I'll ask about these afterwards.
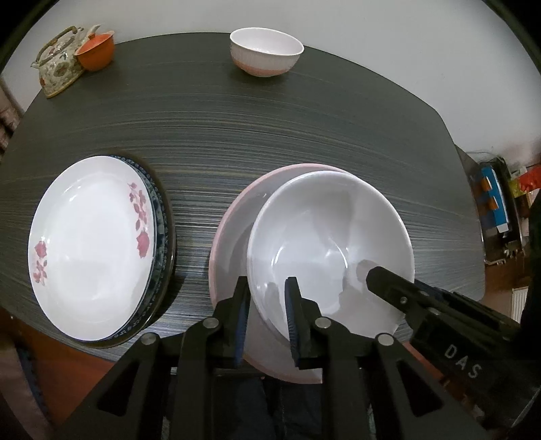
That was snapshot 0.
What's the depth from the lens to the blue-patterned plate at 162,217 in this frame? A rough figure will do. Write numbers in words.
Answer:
six inches
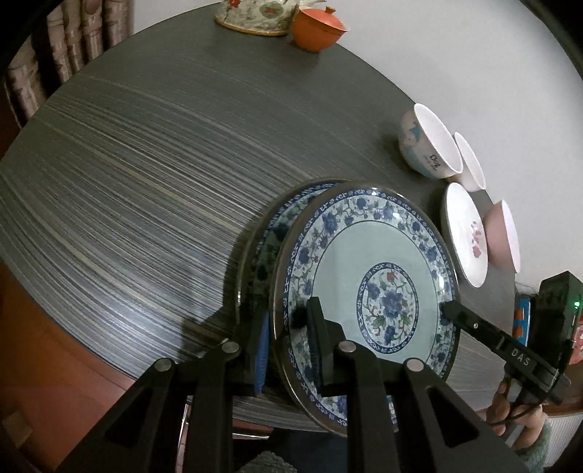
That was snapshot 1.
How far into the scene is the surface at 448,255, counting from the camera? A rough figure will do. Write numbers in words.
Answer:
seven inches
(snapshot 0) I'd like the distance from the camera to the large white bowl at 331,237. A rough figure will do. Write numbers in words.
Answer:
seven inches
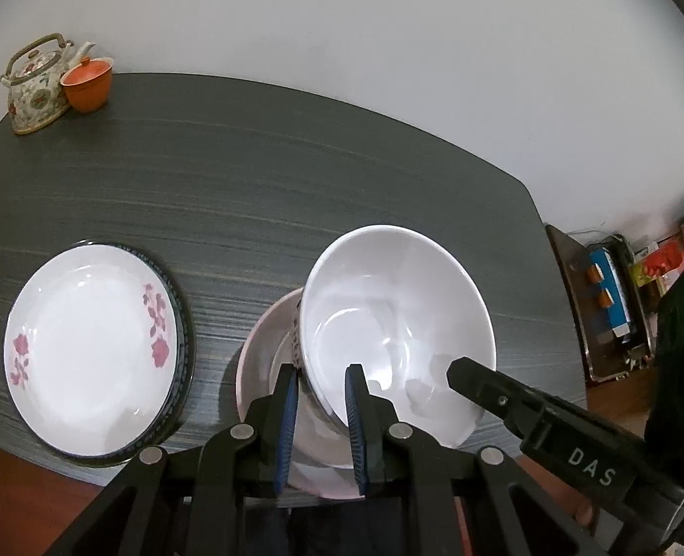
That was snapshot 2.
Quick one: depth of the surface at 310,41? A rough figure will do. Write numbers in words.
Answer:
sixteen inches
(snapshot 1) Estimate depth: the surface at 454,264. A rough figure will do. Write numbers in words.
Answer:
ten inches
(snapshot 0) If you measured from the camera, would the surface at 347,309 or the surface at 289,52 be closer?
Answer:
the surface at 347,309
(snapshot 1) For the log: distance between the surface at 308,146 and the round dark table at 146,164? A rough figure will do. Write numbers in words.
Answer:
six inches
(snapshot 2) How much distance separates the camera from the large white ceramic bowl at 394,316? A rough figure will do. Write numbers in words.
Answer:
seven inches
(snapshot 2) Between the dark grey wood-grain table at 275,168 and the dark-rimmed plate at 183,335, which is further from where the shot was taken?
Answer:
the dark grey wood-grain table
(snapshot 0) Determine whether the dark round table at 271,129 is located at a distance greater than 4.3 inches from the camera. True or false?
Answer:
true
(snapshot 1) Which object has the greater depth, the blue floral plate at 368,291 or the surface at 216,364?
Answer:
the blue floral plate at 368,291
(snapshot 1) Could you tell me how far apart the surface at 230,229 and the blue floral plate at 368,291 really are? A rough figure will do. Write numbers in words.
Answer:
five inches
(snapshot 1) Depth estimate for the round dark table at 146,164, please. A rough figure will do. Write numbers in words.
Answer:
six inches
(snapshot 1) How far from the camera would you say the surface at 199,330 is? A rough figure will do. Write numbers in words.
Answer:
five inches
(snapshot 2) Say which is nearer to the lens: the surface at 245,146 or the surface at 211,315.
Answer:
the surface at 211,315
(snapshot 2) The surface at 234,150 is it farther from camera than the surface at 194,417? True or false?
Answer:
true
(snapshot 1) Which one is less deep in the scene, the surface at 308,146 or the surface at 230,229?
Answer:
the surface at 230,229
